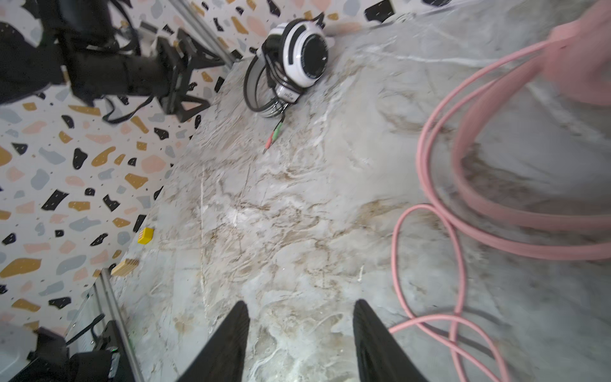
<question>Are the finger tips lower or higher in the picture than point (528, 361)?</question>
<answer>Higher.</answer>
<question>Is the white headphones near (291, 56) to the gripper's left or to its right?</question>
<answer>Left.</answer>
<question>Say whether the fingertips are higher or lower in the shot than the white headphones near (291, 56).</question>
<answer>Lower.</answer>
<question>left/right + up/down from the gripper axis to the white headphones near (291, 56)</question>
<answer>1.1 centimetres left; 11.3 centimetres up.</answer>
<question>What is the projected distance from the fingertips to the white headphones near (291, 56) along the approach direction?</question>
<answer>36.7 centimetres.</answer>
